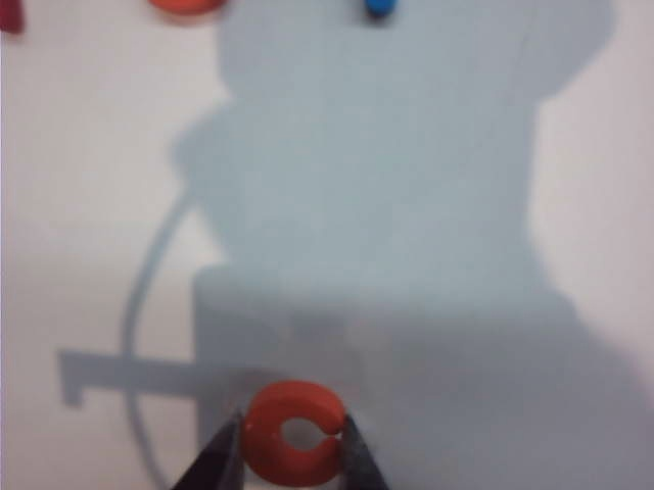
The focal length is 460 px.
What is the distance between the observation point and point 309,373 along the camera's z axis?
121 mm

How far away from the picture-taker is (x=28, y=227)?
123mm

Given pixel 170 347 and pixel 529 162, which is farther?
pixel 170 347

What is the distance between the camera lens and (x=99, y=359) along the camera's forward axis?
0.130m

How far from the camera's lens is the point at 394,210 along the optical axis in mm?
107

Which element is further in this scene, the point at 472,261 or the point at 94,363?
the point at 94,363

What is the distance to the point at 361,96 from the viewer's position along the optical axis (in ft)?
0.337

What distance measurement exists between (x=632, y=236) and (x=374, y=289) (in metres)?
0.057

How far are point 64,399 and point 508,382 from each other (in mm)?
122

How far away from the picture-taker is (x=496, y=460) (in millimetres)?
118

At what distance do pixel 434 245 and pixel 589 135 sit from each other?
1.54 inches

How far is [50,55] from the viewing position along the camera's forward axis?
111 millimetres

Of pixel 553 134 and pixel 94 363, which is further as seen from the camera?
pixel 94 363

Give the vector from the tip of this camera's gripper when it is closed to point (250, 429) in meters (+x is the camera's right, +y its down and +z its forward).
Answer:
(-0.008, 0.002, 0.003)

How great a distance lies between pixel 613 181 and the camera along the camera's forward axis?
99 mm

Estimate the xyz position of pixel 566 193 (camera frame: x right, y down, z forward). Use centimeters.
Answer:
(5.0, -1.1, 10.1)

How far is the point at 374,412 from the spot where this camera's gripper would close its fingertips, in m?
0.032

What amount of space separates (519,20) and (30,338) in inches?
5.80

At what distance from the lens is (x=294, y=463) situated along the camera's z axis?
0.101 m

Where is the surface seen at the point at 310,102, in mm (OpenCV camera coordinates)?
(-5, -32, 105)

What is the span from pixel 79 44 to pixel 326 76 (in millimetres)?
59

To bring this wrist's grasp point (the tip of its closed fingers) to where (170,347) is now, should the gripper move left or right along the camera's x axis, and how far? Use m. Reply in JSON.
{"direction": "left", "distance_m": 0.035}

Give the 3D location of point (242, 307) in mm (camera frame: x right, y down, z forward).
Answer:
(-23, 17, 119)

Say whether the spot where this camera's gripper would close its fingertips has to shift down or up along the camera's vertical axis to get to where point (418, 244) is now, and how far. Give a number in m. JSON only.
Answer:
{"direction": "up", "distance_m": 0.037}
